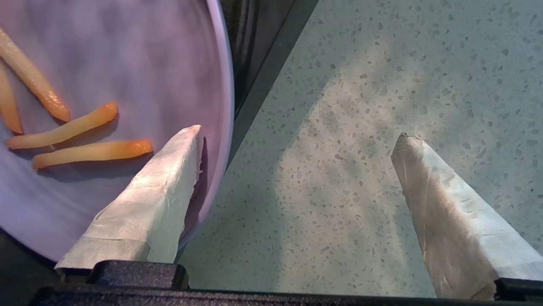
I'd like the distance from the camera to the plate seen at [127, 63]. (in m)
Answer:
The camera is 0.133 metres from the plate seen at [127, 63].
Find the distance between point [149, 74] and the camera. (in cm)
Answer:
13.1 centimetres, roughly.
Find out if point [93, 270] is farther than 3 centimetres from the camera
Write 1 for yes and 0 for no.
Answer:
1
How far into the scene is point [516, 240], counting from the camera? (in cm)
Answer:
The depth is 7.2 centimetres.
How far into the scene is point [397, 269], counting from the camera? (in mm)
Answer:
It's 189 millimetres away.
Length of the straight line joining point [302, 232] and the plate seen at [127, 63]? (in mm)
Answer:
Roughly 159 millimetres in a straight line.
